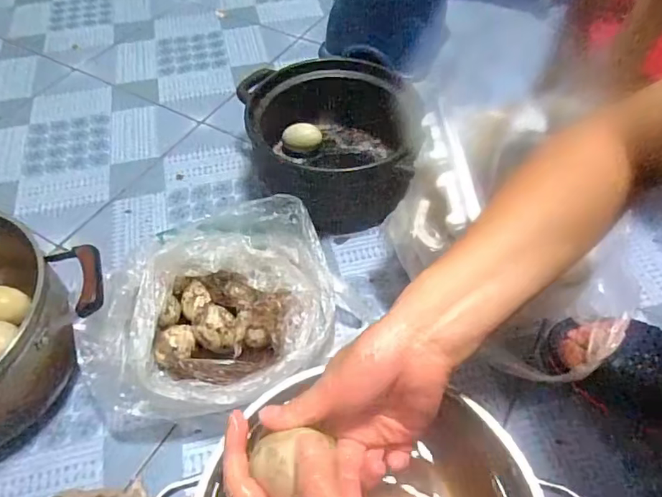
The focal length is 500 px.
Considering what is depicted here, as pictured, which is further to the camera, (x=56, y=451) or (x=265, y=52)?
(x=265, y=52)

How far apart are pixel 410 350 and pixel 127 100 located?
76.0 centimetres

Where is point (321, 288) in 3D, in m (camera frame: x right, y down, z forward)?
(-0.010, 0.043, 0.538)

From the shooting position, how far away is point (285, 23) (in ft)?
3.400

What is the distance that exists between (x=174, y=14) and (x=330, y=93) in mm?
475

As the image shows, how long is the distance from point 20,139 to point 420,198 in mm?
667

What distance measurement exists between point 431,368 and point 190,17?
0.952 m

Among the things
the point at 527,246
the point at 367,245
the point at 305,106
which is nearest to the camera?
the point at 527,246

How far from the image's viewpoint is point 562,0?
1065 mm

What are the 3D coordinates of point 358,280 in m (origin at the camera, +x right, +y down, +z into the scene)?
(0.036, 0.042, 0.645)

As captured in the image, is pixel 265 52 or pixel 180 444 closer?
pixel 180 444

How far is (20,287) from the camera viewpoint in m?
0.631

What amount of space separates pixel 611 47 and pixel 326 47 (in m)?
0.533

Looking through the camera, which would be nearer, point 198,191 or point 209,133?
point 198,191

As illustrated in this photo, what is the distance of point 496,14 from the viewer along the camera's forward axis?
3.380ft

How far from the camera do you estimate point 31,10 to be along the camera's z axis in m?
1.033

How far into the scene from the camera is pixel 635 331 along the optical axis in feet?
1.750

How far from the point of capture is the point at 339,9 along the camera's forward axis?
90.4 cm

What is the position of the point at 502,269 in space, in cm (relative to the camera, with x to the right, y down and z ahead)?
(11.3, 1.4, 32.8)

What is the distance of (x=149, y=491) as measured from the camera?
502mm

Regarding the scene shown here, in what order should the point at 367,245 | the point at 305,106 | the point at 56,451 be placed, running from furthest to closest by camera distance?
1. the point at 305,106
2. the point at 367,245
3. the point at 56,451

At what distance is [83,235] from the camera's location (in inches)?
27.25
